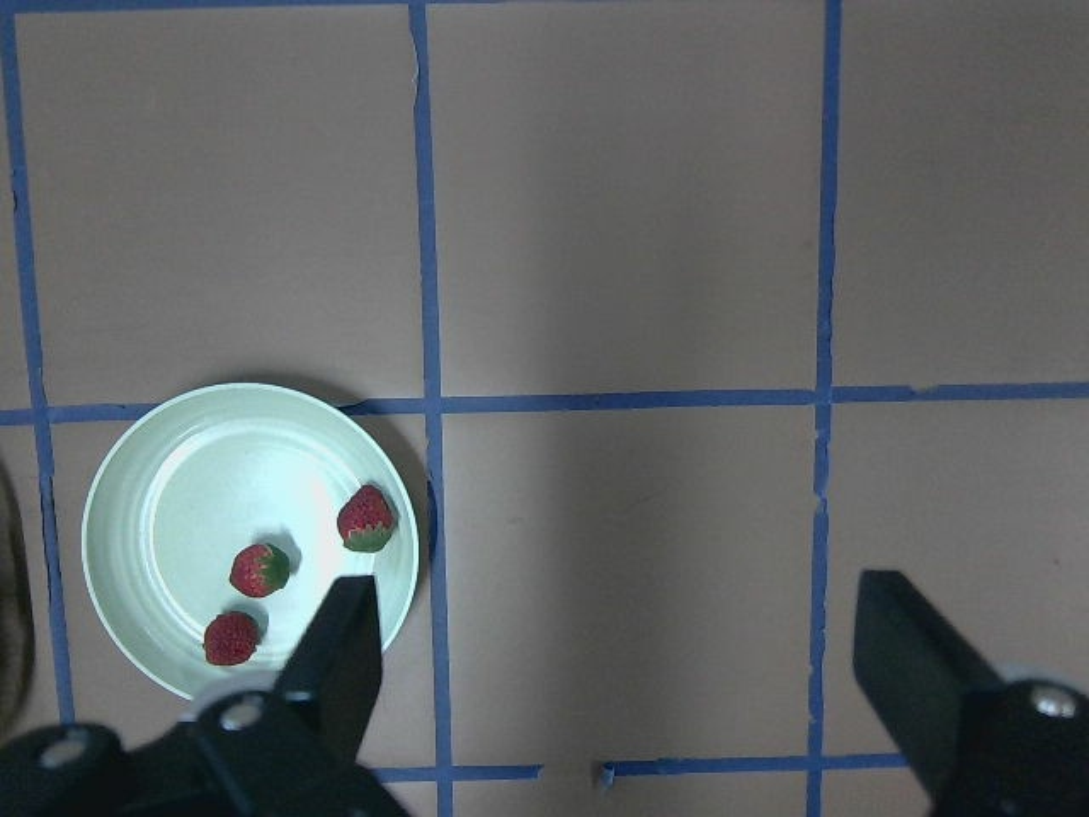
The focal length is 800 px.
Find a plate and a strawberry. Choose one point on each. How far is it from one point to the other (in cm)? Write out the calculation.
Plate: at (153, 511), depth ≈ 47.7 cm
Strawberry: at (366, 518), depth ≈ 45.5 cm
Difference in the image plane ≈ 13.3 cm
Depth difference = 47.7 − 45.5 = 2.2 cm
Total distance = √(difference in the image plane² + depth difference²) = √(13.3² + 2.2²) = 13.5 cm
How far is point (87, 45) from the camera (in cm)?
45.3
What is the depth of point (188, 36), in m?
0.45
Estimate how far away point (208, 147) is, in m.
0.46
